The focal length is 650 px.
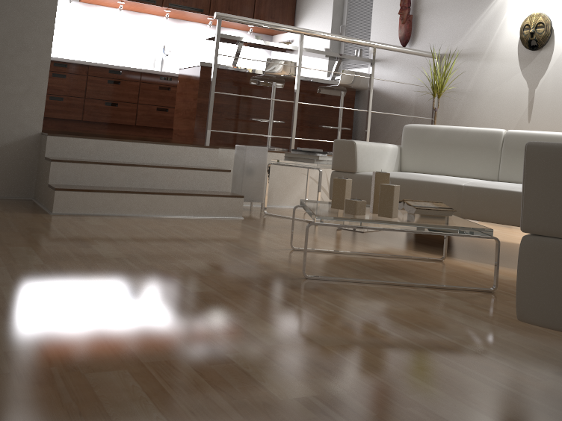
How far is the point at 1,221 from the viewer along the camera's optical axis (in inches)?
136

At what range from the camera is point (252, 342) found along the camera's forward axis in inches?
71.3

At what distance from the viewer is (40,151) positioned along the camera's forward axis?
4434 millimetres

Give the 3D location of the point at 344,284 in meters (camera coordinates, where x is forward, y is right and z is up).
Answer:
(2.63, 0.25, -0.28)

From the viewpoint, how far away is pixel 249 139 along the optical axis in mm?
6626

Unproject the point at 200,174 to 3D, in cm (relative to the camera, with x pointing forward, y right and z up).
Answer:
(453, -55, 25)

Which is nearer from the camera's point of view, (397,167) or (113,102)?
(397,167)

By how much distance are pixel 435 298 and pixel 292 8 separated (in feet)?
22.0

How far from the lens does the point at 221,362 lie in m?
1.64

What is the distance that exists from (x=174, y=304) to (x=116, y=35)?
6.71 m

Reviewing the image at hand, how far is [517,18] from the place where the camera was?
5.23 meters

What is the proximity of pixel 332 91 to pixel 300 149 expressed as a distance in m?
2.20

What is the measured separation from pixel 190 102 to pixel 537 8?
11.0 ft

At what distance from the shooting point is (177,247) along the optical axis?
3141mm

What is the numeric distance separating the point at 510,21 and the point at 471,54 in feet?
1.67

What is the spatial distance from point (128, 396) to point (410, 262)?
211 centimetres

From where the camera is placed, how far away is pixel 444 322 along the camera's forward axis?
2195 millimetres

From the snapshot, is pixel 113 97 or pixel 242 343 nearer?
pixel 242 343

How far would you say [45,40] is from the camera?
4387mm

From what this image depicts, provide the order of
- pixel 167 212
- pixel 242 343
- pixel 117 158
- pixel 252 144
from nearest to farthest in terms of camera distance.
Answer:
pixel 242 343, pixel 167 212, pixel 117 158, pixel 252 144

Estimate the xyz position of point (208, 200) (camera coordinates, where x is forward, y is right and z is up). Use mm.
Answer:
(4314, -466, 70)

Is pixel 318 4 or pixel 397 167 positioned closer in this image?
pixel 397 167

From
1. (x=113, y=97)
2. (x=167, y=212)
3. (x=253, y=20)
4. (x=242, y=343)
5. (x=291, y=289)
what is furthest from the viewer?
(x=113, y=97)
